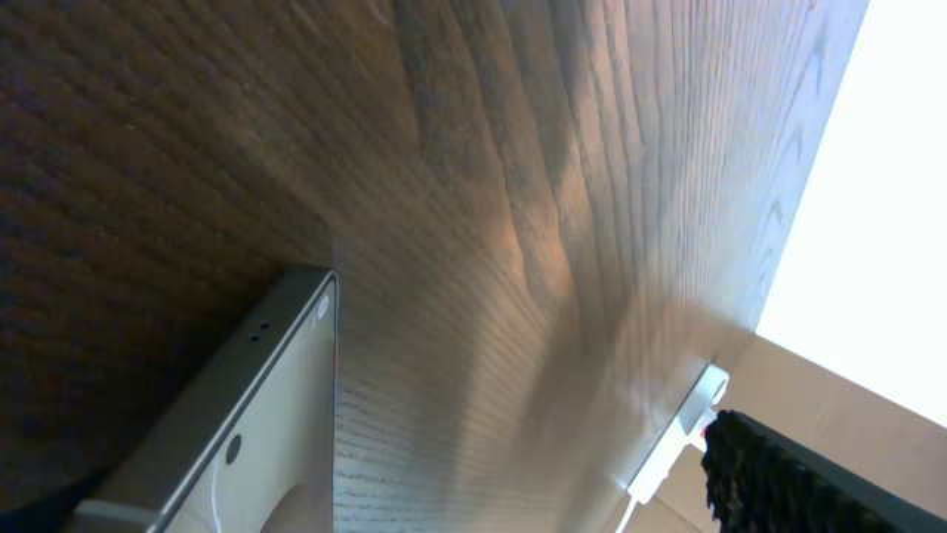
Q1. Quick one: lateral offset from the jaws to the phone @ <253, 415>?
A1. left 3.1 cm

